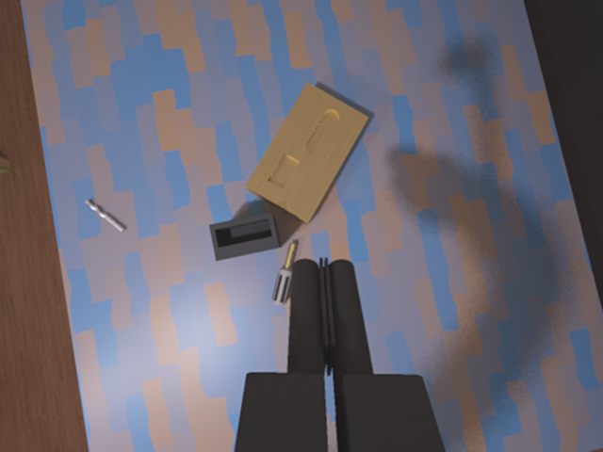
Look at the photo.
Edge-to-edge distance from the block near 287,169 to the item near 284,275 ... 30 millimeters
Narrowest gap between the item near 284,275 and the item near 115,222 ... 211 millimeters
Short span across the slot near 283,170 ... 22 millimeters
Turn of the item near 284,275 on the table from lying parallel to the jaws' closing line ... 77°
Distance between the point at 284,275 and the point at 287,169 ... 136 millimeters
